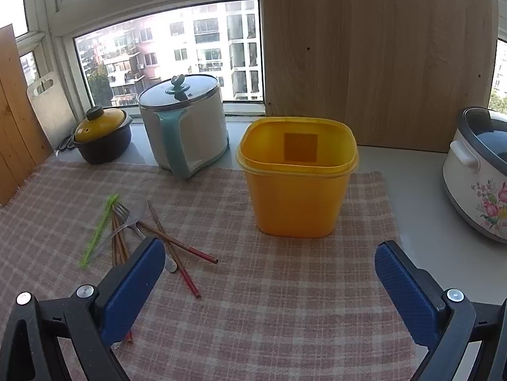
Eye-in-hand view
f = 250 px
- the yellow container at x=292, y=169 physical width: 119 millimeters
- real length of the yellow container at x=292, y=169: 169 millimeters
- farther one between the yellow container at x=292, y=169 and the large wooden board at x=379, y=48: the large wooden board
